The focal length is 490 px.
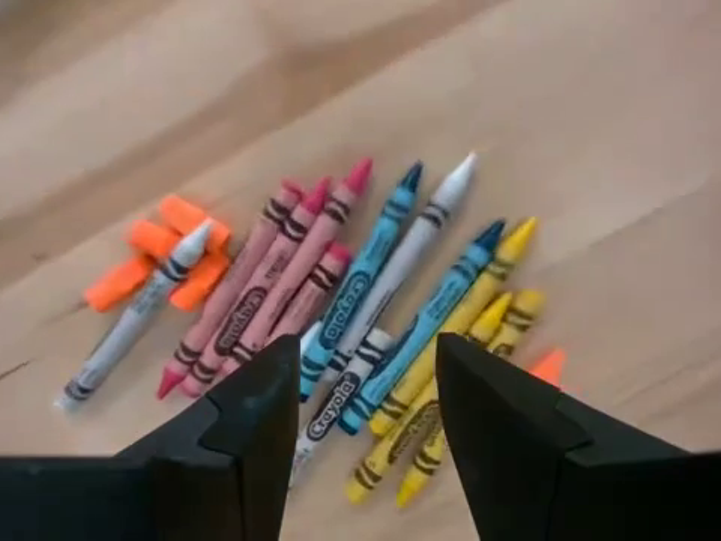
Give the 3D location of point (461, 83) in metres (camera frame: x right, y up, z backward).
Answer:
(0.034, 0.064, -0.168)

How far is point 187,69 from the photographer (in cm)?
16.5

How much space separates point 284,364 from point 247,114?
0.361 feet

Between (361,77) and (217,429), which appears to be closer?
(217,429)

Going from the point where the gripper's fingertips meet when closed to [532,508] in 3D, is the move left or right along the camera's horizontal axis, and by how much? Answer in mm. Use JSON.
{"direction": "right", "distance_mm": 21}

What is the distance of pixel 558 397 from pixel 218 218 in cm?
12.7

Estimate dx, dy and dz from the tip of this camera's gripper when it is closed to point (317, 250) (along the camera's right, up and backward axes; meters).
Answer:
(-0.017, 0.027, -0.057)

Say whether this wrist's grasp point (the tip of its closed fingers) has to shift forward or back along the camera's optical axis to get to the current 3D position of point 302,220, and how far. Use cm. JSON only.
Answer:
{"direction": "forward", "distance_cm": 5.6}

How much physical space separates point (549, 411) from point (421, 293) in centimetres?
10.4

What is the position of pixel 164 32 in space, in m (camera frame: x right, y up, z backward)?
(-0.068, 0.082, -0.163)

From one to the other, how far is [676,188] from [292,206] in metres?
0.132

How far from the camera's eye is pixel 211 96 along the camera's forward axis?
0.544 ft

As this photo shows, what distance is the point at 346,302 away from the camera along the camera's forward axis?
0.548 feet

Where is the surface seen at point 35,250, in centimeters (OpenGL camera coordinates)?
(-11.9, 0.7, -16.9)

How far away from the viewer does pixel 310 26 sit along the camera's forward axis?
16.5 cm

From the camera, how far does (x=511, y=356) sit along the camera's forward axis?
0.177 m

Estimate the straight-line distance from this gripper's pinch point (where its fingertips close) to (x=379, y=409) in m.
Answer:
0.071

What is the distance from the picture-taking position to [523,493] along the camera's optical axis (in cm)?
7.0

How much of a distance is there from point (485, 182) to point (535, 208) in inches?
0.76

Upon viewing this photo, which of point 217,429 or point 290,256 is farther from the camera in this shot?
point 290,256

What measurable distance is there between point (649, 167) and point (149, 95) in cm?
17.4

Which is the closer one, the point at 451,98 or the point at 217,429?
the point at 217,429

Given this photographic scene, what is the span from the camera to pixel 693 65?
169 millimetres

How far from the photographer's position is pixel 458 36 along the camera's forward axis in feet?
0.546

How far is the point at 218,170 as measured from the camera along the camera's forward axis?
0.168 metres
